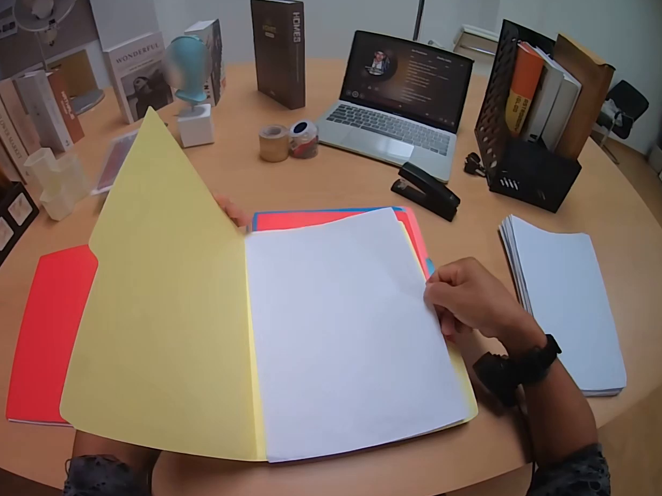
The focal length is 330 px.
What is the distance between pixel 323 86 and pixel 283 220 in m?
0.487

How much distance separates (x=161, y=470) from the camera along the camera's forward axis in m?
0.247

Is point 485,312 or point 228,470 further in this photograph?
point 485,312

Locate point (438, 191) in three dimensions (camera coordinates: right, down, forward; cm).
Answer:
(18.0, -9.4, 52.4)

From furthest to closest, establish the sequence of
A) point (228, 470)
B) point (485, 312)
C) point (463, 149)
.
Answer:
point (463, 149) → point (485, 312) → point (228, 470)

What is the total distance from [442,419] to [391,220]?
26.9 centimetres

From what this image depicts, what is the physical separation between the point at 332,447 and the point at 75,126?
93.0 cm

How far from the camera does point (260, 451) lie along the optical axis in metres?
0.264

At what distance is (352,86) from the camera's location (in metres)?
0.770

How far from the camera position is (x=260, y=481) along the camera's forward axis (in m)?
0.271

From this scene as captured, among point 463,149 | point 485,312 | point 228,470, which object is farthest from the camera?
point 463,149

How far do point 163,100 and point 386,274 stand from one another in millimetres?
758

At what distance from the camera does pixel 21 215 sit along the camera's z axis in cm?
44.1

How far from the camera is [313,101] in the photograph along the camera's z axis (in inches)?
30.71

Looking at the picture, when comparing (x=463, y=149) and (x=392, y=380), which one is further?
(x=463, y=149)

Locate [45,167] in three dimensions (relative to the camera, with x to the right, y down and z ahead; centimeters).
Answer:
(-51.3, -16.7, 42.6)

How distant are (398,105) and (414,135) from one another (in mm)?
115

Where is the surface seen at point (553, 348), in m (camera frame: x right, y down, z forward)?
(0.246, 0.099, 0.287)

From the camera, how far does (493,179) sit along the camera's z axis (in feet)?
1.963

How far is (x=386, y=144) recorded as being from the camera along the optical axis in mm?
1512

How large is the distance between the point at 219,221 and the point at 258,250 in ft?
0.223

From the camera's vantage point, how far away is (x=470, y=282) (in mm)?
330
